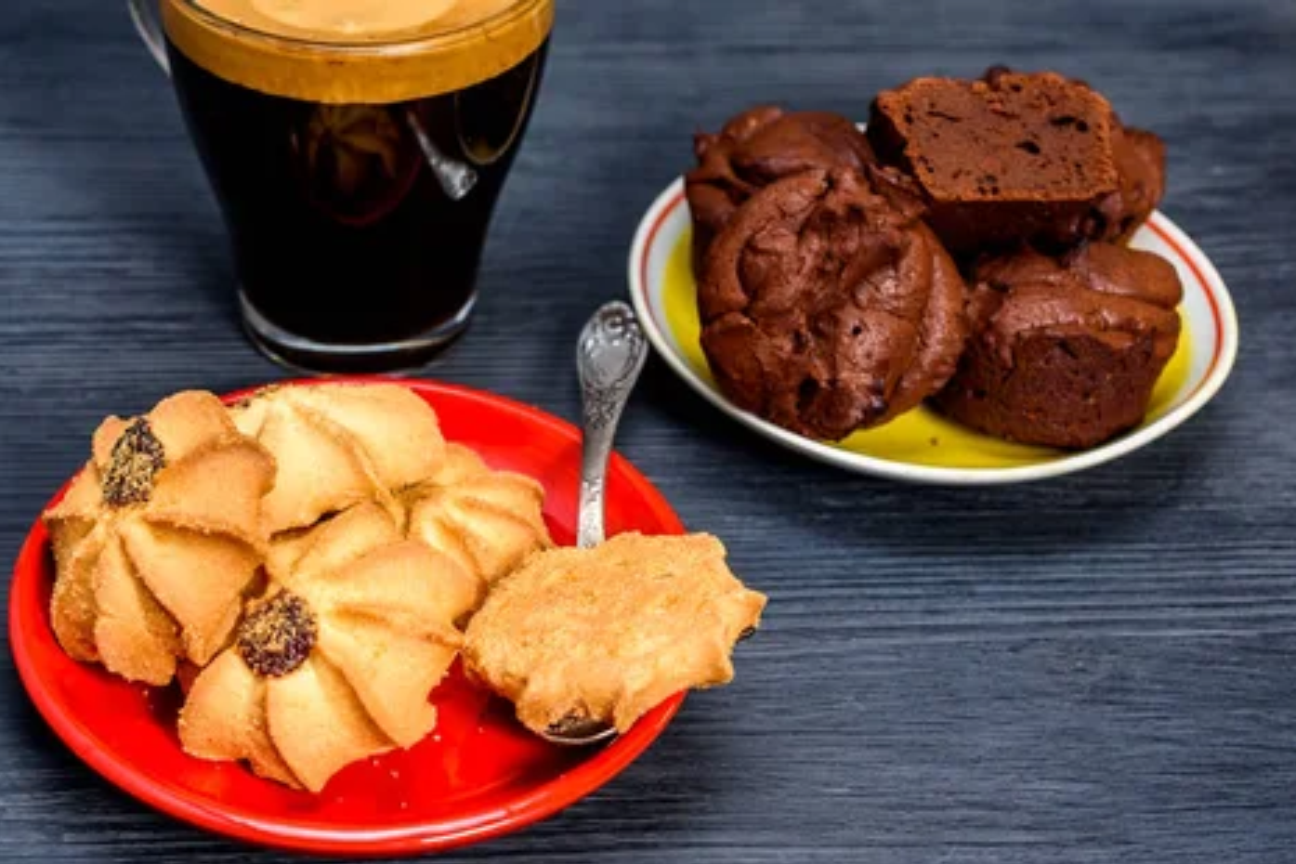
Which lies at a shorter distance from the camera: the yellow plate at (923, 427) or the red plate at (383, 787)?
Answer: the red plate
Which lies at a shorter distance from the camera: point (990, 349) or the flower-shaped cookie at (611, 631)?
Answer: the flower-shaped cookie at (611, 631)
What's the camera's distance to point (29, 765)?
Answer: 58.1 centimetres
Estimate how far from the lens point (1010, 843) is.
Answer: 57.3 centimetres
